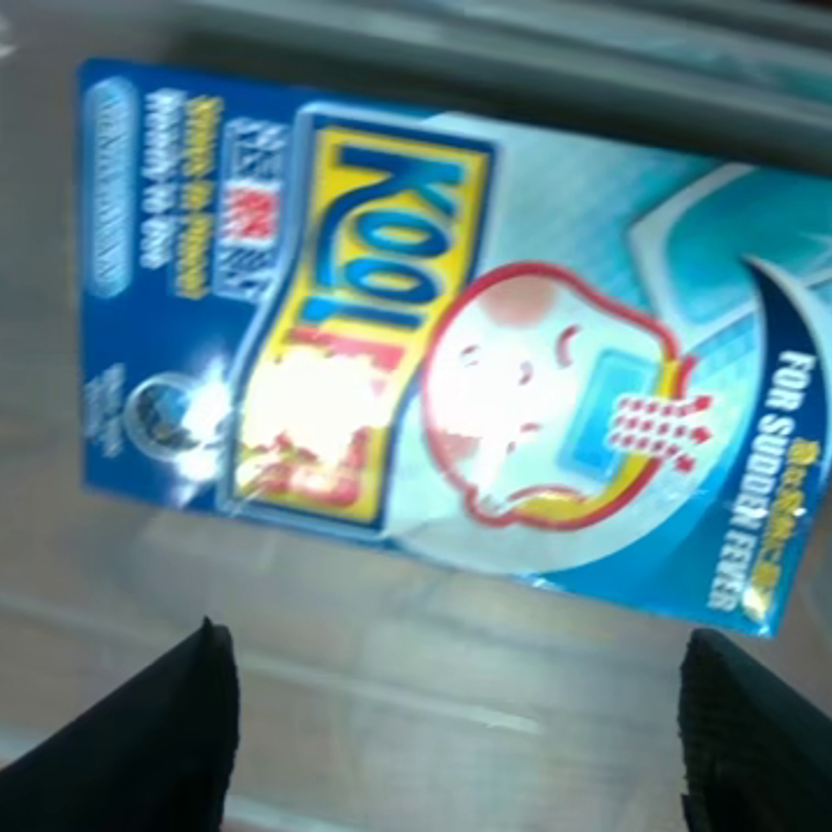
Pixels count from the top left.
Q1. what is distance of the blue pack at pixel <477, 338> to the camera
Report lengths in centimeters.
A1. 15.8

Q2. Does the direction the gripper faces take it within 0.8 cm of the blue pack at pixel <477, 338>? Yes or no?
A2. No.

